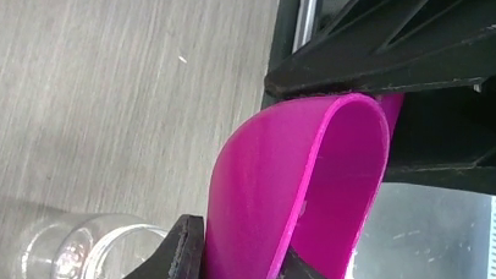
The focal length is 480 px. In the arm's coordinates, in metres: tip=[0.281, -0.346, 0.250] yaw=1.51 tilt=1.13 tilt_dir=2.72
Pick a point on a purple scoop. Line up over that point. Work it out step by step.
Purple scoop: at (295, 182)
Where the gripper would land: (27, 229)
Error right in the picture ≈ -0.014 m, ignoring height (the point only appears right of the landing spot because of the viewpoint)
Error up in the picture ≈ 0.009 m
Picture right, in the arm's axes = (cos(yaw), sin(yaw)) = (cos(1.51), sin(1.51)) = (0.061, 0.998)
Picture up, in the arm's axes = (-sin(yaw), cos(yaw)) = (-0.998, 0.061)
Move = error right × picture right + error up × picture up = -0.014 × (0.061, 0.998) + 0.009 × (-0.998, 0.061) = (-0.010, -0.013) m
New position = tip + move = (0.281, -0.346) + (-0.010, -0.013) = (0.271, -0.359) m
Distance to move = √((-0.010)² + (-0.013)²) = 0.016 m
Lined up before moving (within 0.02 m)? 0.016 < 0.02, so yes
